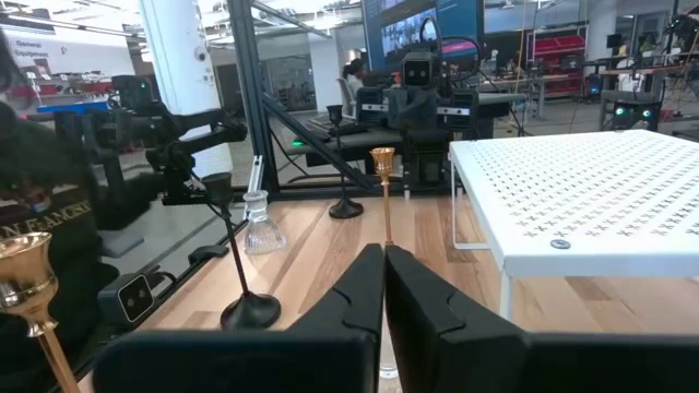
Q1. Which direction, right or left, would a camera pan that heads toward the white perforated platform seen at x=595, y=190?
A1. right

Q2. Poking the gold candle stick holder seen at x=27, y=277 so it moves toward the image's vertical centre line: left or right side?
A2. left

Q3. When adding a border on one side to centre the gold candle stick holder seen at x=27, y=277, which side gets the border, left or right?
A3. left

